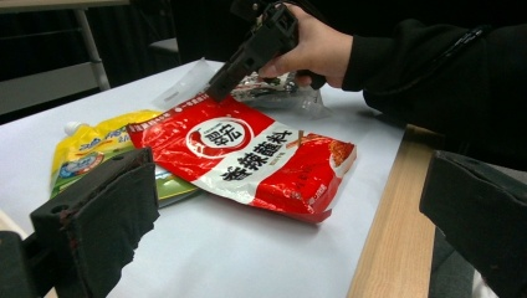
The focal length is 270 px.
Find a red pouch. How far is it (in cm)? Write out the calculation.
Pixel: (249, 159)
Edges: (153, 118), (338, 190)
Span in pixels = √((338 - 153)² + (190 - 118)²) = 199 px
True span ≈ 21.2 cm
Distance = focal length · true span / span in pixels = 270 · 21.2 / 199 = 28.8 cm
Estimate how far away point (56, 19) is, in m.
1.61
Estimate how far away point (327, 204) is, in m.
0.23
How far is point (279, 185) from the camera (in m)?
0.23
